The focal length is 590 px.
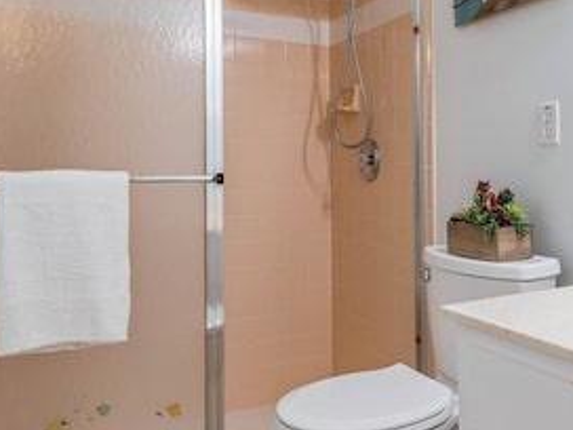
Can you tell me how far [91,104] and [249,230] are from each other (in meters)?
1.06

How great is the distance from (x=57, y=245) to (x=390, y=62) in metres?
1.30

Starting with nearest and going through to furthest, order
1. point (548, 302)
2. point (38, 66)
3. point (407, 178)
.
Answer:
point (548, 302)
point (38, 66)
point (407, 178)

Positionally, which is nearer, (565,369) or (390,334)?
(565,369)

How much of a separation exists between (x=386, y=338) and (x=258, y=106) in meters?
1.12

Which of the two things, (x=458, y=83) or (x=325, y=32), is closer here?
(x=458, y=83)

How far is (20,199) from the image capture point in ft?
5.36

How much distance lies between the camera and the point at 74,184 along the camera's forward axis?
1.67m

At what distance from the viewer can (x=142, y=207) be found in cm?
178

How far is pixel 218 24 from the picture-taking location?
1788mm

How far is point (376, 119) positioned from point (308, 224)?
2.03 feet

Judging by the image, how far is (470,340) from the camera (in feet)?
3.25

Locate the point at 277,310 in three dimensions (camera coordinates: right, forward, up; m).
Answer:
(-0.02, 2.68, -0.41)

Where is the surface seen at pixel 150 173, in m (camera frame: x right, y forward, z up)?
(-0.37, 1.78, 0.12)

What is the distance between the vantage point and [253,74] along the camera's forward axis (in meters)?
2.59

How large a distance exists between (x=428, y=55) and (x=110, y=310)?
1276 millimetres

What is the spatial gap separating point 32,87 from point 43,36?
14 centimetres

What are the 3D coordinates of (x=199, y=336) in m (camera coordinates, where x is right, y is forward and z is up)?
(-0.24, 1.86, -0.35)

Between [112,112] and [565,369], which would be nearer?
[565,369]

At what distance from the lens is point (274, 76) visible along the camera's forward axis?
8.60 feet

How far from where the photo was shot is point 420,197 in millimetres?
2056

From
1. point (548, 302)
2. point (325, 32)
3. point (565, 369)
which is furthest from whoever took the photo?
point (325, 32)

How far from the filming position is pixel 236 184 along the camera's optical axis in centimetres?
260
